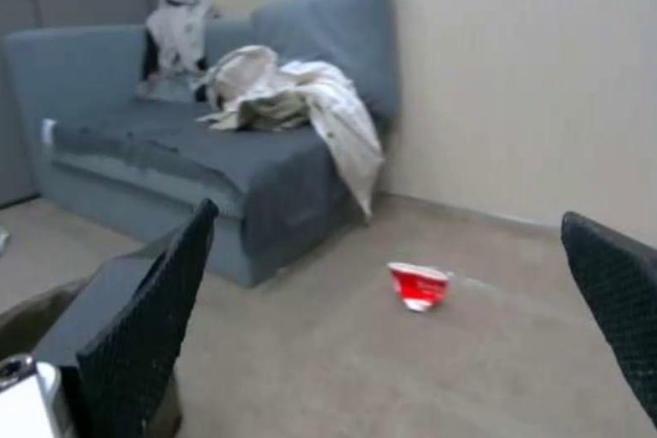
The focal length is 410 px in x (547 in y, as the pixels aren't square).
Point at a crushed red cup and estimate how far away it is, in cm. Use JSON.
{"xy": [418, 286], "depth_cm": 107.6}
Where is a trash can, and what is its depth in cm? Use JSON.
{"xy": [7, 332], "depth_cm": 60.6}
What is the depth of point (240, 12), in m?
1.937
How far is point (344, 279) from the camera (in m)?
1.215
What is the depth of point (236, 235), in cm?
114.7
